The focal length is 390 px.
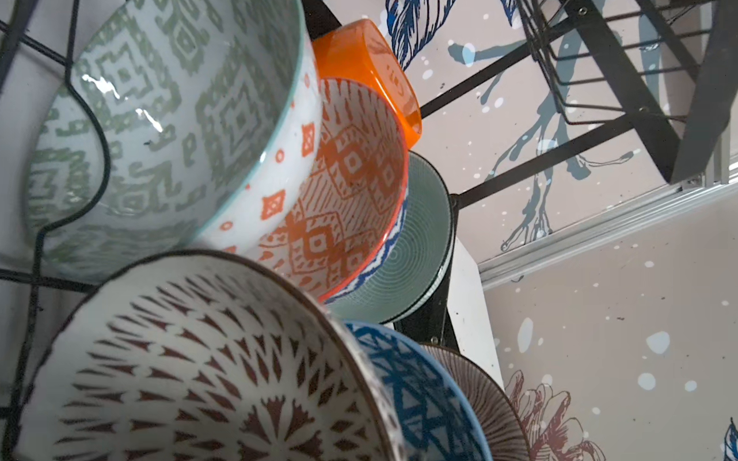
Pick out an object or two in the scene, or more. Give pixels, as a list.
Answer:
- blue bowl (428, 414)

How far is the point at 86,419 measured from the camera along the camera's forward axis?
0.374 ft

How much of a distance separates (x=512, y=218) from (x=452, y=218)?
0.60 m

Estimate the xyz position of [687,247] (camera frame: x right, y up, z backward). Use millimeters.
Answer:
(524, -27, -627)

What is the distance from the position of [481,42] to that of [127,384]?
55.5cm

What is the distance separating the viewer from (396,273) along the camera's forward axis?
7.63 inches

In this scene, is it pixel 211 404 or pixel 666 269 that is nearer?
pixel 211 404

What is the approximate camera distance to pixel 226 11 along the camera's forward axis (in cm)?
16.0

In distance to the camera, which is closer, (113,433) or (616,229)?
(113,433)

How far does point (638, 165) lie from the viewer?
25.95 inches

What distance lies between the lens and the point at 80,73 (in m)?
0.17

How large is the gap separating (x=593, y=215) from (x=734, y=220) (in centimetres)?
20.0

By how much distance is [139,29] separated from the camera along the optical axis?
0.17 metres

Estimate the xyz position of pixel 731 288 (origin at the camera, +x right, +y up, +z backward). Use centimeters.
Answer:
(53.6, -8.1, -55.8)

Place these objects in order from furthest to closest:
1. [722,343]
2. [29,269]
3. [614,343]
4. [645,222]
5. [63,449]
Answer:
[645,222] → [614,343] → [722,343] → [29,269] → [63,449]

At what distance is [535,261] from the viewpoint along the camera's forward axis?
775 millimetres

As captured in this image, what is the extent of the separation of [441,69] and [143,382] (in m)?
0.54

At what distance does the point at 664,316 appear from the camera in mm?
592
